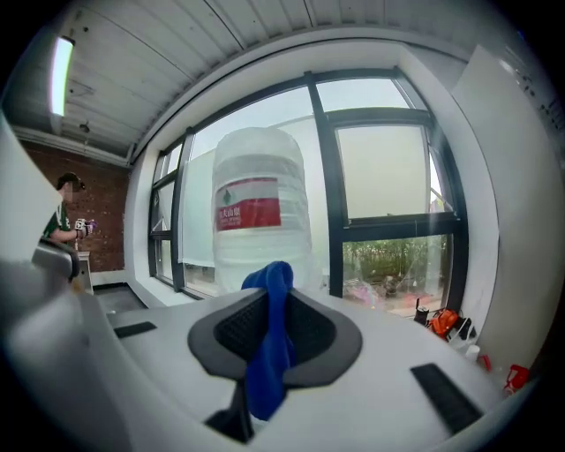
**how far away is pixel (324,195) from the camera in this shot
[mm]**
roughly 862 mm

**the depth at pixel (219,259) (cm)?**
roughly 29 cm

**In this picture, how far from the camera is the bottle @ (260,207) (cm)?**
roughly 25 cm

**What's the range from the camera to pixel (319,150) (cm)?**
roughly 89 cm

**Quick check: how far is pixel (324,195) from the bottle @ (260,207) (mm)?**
roughly 711 mm

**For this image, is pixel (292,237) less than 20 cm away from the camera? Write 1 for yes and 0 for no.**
0

